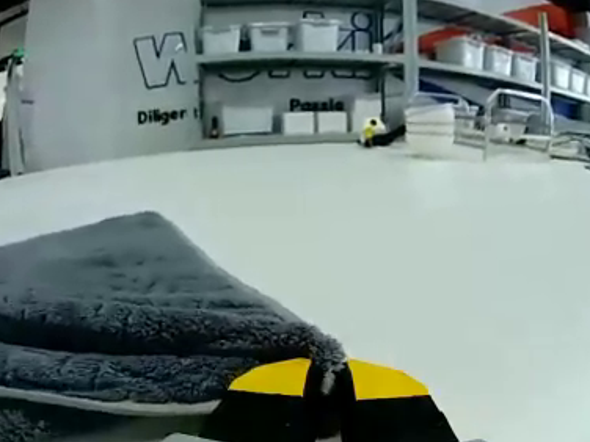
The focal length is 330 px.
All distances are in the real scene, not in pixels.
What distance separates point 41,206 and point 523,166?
942 mm

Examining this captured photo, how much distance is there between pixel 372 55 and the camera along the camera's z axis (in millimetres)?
1984

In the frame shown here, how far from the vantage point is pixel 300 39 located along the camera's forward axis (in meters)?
1.94

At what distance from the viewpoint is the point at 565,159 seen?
76.1 cm

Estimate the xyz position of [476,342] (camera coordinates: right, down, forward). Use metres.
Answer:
(0.083, 0.058, 0.131)

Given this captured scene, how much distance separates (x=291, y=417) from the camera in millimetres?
79

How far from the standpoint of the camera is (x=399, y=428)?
0.227 ft

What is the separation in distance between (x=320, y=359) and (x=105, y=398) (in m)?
0.08

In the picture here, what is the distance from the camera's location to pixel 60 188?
0.55 m

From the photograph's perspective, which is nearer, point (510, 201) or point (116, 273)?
point (116, 273)

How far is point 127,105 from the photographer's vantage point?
2.37 metres

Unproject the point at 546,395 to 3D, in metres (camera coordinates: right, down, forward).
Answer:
(0.098, 0.071, 0.090)

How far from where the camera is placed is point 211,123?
8.092 feet

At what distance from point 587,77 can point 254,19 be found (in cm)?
351.7

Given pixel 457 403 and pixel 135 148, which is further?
pixel 135 148

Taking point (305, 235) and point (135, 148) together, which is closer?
point (305, 235)

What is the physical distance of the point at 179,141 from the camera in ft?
8.37

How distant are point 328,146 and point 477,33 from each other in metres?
2.96

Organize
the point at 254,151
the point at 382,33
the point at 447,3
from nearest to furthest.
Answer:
the point at 254,151, the point at 447,3, the point at 382,33

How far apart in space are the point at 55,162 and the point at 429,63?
3132mm

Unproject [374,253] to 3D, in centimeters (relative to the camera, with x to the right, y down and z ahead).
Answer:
(5.7, 2.4, 23.7)

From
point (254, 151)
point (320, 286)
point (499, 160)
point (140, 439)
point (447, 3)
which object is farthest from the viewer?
point (447, 3)

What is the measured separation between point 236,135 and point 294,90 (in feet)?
2.20
